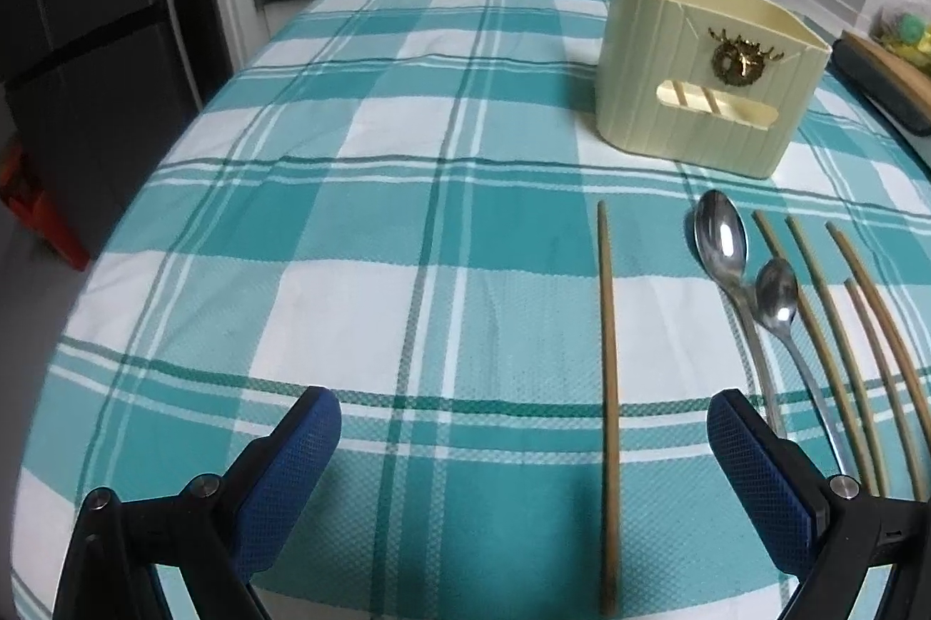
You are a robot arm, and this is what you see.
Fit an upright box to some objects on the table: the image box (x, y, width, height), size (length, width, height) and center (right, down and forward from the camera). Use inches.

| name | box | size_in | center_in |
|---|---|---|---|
| silver spoon | [755, 258, 103, 220] | [5.1, 1.1, 0.9] | [7.3, 1.4, 7.0] |

